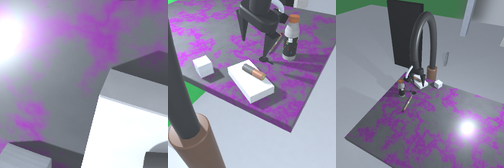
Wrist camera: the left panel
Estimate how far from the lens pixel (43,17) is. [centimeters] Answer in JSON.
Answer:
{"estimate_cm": 15.2}
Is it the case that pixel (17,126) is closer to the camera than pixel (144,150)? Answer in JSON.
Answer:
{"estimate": false}
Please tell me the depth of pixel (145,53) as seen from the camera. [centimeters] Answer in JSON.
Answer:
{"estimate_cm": 14.5}
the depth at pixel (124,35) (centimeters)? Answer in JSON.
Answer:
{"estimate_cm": 14.3}
